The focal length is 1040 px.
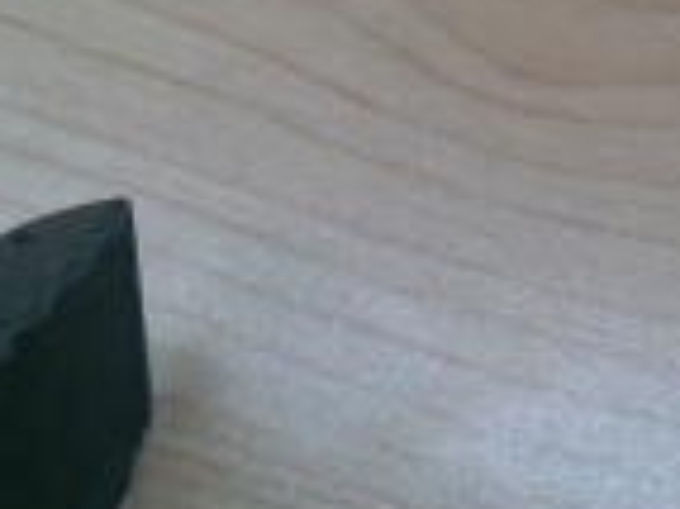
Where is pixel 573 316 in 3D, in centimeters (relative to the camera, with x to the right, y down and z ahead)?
(2.4, 0.6, 10.6)

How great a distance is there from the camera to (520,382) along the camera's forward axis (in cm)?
10.4

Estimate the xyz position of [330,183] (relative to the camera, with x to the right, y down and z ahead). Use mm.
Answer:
(-1, -8, 116)

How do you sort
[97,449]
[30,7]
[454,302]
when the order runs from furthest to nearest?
1. [30,7]
2. [454,302]
3. [97,449]

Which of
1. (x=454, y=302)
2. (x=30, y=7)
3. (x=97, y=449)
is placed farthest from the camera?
(x=30, y=7)

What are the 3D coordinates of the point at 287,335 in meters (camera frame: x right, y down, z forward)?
(-0.005, 0.008, 0.109)

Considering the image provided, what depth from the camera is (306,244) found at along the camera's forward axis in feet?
0.371

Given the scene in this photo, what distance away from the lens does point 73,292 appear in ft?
0.258

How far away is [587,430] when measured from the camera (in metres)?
0.101

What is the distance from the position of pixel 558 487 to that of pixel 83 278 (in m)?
0.049

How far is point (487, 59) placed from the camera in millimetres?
121

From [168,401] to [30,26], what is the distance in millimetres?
52

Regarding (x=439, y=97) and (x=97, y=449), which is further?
(x=439, y=97)

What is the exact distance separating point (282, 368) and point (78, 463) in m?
0.031

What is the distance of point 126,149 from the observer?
12.1 cm

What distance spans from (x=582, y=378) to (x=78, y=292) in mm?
51

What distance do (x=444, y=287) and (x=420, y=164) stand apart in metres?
0.015

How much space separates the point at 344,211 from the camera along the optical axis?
0.114 meters

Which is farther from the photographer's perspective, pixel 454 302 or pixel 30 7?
pixel 30 7

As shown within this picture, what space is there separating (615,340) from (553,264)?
1.0cm

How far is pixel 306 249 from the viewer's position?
0.113m

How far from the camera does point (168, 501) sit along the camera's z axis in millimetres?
103
